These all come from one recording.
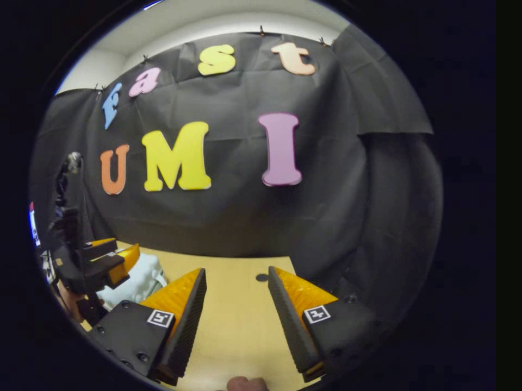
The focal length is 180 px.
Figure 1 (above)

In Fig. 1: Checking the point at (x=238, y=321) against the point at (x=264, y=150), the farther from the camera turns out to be the point at (x=264, y=150).
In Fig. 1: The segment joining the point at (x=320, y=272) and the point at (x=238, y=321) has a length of 22.2 inches.
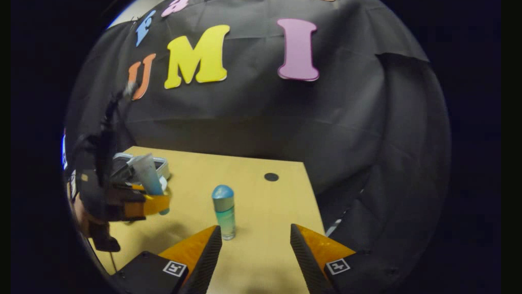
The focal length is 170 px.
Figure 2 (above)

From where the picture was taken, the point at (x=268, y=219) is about 16.9 inches away.
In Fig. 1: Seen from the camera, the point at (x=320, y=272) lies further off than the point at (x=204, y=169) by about 4.5 inches.
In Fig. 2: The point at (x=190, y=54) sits 24.8 inches from the camera.
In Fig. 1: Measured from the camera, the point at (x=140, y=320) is 2.0 inches away.
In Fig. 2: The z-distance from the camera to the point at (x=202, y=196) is 20.3 inches.
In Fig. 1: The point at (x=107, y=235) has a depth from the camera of 32.1 inches.
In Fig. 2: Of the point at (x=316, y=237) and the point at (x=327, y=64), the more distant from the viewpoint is the point at (x=327, y=64).
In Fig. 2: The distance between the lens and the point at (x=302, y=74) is 24.3 inches.
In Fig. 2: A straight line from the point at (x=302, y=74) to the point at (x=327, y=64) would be 5.4 inches long.
